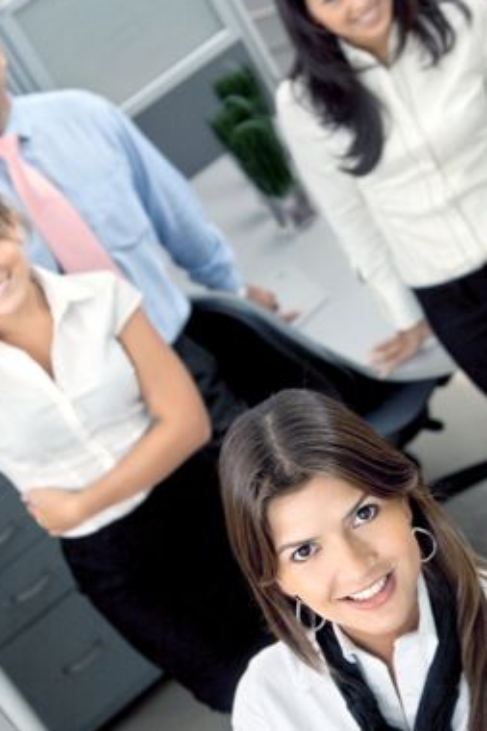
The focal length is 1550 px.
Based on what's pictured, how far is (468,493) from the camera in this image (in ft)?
11.4

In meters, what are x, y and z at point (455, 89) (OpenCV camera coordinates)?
(0.31, -0.40, 2.22)

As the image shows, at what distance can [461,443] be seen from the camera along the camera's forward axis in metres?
3.66

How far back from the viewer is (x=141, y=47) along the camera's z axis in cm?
369

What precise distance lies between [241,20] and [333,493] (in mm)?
2578

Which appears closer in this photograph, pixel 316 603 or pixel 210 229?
pixel 316 603

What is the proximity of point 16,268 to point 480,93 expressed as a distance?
0.72 m

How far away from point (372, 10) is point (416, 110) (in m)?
0.16

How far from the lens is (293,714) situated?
156cm

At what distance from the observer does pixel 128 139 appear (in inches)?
113

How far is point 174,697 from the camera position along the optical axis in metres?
3.47

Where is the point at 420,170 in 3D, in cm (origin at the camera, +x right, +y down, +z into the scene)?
(26, -29, 226)

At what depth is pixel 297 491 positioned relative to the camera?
1.40m

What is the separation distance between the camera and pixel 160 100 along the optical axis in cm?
373

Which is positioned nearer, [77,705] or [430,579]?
[430,579]

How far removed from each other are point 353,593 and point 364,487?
0.10 m

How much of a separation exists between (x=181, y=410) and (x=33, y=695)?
48.0 inches

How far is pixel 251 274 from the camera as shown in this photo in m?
3.29

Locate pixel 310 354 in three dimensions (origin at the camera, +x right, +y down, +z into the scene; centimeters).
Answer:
(12, -2, 270)

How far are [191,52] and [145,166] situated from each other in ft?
3.15

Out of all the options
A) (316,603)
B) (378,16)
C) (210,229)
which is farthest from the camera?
(210,229)

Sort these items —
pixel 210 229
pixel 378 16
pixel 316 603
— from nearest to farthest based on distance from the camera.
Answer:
pixel 316 603 → pixel 378 16 → pixel 210 229

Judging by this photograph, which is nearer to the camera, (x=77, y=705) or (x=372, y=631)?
(x=372, y=631)
